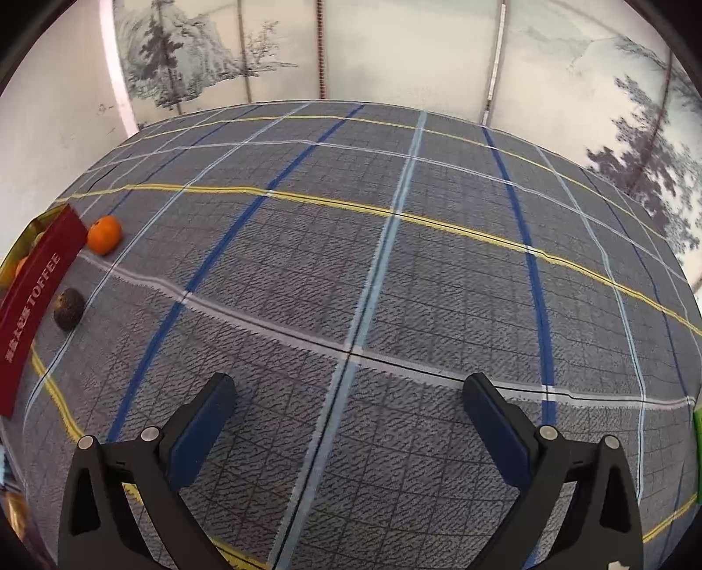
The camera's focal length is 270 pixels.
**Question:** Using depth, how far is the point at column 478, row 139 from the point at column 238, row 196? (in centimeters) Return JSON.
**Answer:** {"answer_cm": 32.4}

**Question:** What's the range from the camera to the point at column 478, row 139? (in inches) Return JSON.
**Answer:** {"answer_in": 11.9}

